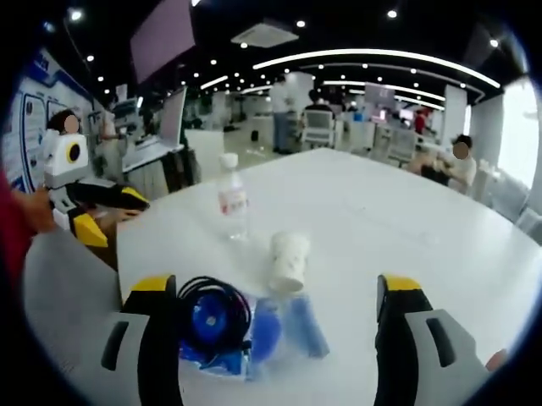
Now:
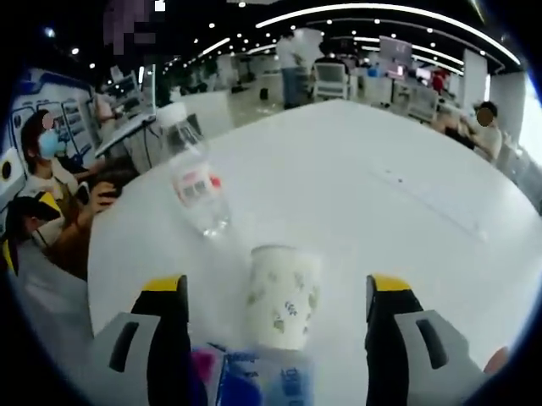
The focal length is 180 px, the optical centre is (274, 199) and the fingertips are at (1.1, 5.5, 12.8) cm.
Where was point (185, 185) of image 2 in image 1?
[233, 202]
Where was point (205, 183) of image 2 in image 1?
[243, 202]
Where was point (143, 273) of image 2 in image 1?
[173, 264]
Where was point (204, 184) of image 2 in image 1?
[243, 203]
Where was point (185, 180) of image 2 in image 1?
[233, 198]
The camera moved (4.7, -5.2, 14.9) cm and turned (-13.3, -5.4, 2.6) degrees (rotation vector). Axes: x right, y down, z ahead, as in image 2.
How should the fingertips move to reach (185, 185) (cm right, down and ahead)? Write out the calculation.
In image 1: (233, 202)
Lens distortion: too large to triangulate
Estimated depth ≈ 17.6 cm
Right of the camera ≈ -9.5 cm
Down from the camera ≈ -1.5 cm
Offset = (right, down, depth) - fingertips = (-9.5, -1.5, 17.6) - (1.1, 5.5, 12.8) = (-10.6, -7.0, 4.8) cm
If I closed now, would that point be between the fingertips? no
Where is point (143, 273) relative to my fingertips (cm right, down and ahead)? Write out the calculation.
In image 1: (173, 264)
Lens distortion: too large to triangulate
Estimated depth ≈ 19.3 cm
Right of the camera ≈ -18.9 cm
Down from the camera ≈ 10.7 cm
Offset = (right, down, depth) - fingertips = (-18.9, 10.7, 19.3) - (1.1, 5.5, 12.8) = (-20.0, 5.2, 6.5) cm
If I closed now, would that point be between the fingertips? no
